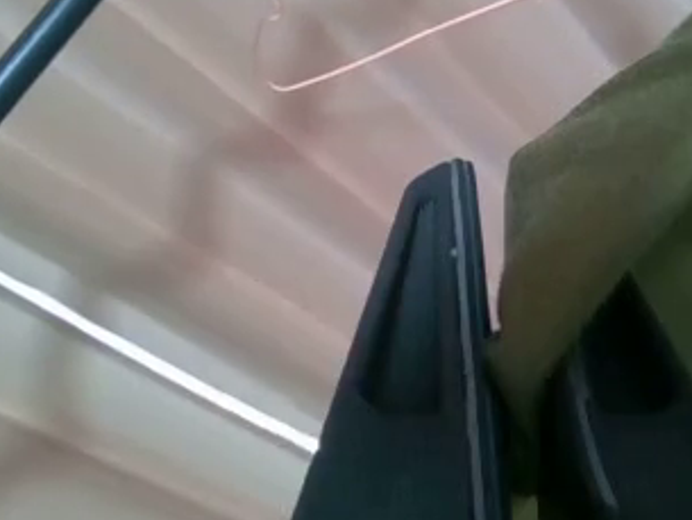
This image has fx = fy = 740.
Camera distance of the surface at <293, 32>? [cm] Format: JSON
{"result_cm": 76}
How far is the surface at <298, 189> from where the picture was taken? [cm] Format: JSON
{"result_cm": 80}
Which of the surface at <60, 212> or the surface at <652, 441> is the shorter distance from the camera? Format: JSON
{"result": "surface at <652, 441>"}
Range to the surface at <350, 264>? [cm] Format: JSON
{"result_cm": 83}
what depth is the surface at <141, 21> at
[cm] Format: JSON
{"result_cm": 70}
